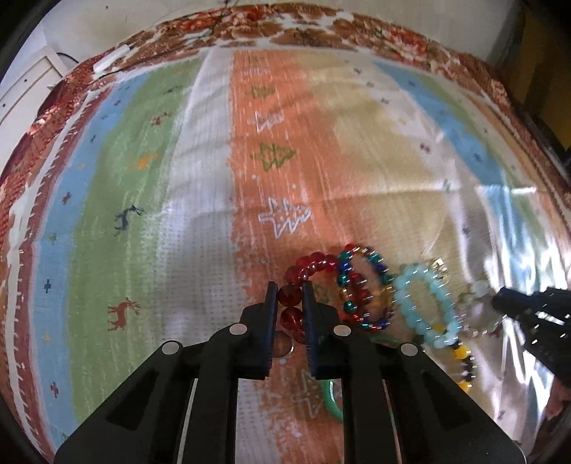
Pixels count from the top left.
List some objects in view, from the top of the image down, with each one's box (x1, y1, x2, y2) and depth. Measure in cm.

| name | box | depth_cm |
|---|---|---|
| multicolored bead bracelet | [337, 243, 394, 331] | 14.4 |
| light blue bead bracelet | [393, 264, 461, 348] | 15.6 |
| green bangle | [321, 333, 402, 422] | 11.3 |

